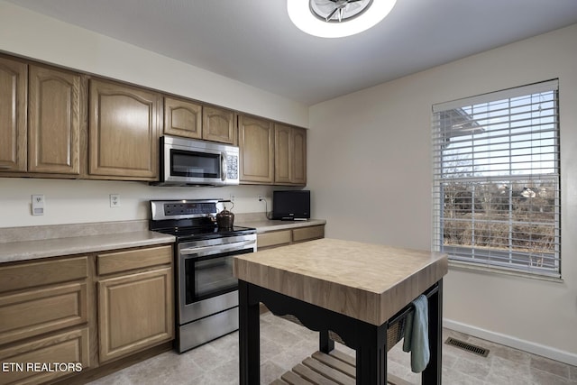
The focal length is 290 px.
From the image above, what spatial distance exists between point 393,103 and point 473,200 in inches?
48.2

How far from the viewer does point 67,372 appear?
1.76m

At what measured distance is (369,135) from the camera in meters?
3.18

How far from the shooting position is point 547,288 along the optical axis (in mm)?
2143

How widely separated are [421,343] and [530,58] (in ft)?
7.81

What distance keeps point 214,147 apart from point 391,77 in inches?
75.4

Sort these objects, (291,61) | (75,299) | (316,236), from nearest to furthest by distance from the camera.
1. (75,299)
2. (291,61)
3. (316,236)

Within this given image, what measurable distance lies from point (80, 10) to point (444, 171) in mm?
3066

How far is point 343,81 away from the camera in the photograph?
3002 mm

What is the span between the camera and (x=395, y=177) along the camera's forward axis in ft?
9.70

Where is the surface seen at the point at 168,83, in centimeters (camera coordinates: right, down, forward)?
(-103, -94, 246)

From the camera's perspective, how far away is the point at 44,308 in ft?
5.52

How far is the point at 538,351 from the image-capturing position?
216 cm

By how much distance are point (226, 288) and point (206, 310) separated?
245 millimetres

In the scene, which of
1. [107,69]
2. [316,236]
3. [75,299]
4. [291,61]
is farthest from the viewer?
[316,236]

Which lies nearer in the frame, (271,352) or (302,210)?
(271,352)

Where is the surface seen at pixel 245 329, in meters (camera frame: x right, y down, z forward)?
(-0.19, 0.60, 1.26)

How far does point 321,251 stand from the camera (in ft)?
4.71

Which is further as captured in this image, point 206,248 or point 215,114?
point 215,114

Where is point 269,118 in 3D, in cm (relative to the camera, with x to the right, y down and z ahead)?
(-22, -85, 331)

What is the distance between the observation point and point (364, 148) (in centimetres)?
322

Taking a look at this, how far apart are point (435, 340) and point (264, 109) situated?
2676 mm
